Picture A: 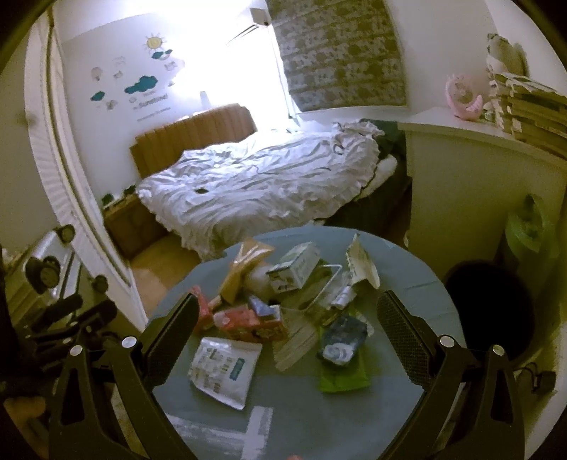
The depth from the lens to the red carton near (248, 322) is 0.29 metres.
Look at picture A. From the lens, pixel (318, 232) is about 0.52 metres away.
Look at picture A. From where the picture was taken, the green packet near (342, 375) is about 0.23 metres away.
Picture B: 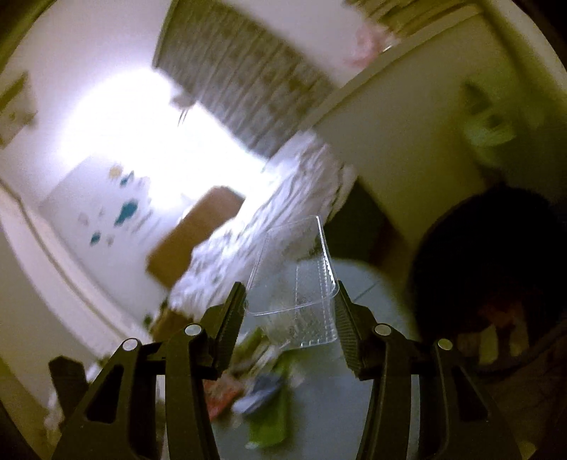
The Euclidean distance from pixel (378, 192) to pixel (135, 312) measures 2.66 metres.
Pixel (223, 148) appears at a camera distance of 2.48 metres.
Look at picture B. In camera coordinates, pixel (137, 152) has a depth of 2.41 metres.
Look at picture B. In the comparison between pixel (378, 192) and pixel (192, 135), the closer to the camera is pixel (378, 192).
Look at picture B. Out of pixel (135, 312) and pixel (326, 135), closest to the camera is pixel (326, 135).
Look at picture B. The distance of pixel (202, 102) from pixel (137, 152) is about 1.24 metres.
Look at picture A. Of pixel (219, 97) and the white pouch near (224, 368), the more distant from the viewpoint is pixel (219, 97).
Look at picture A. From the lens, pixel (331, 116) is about 1.88 metres away.
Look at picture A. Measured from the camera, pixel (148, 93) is 1.72 metres away.
